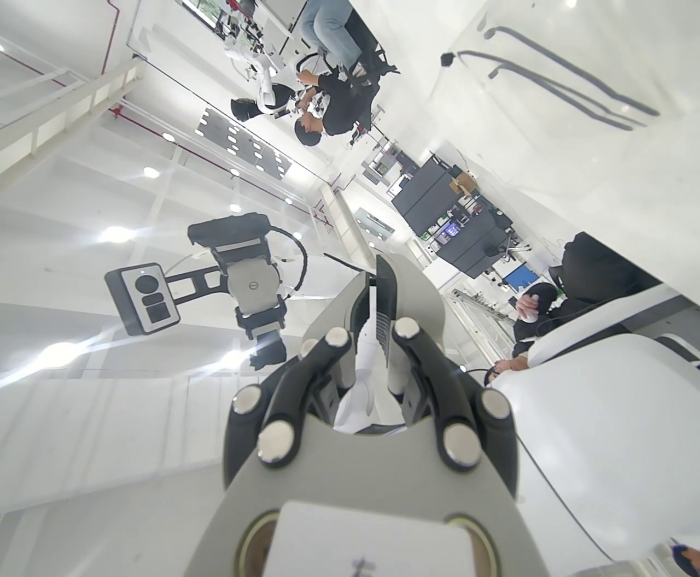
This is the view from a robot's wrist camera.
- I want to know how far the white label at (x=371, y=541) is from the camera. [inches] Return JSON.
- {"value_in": 1.7}
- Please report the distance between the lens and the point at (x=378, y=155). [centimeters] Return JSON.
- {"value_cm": 543.3}
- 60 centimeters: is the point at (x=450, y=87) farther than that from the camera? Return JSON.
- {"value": false}
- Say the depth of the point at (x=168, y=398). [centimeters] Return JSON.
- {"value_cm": 360.5}
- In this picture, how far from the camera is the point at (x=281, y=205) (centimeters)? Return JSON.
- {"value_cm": 670.2}
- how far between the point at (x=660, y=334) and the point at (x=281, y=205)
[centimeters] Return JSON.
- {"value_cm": 722.2}
